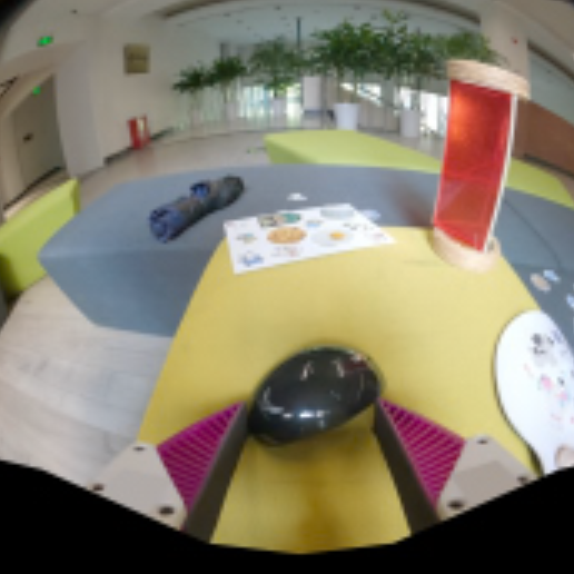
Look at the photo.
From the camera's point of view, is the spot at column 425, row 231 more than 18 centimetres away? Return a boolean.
true
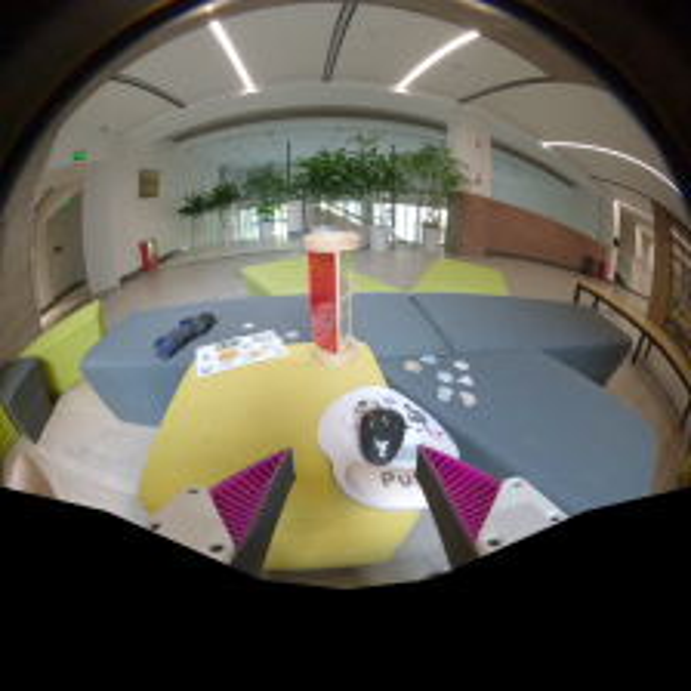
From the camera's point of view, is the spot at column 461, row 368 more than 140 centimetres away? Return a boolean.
false
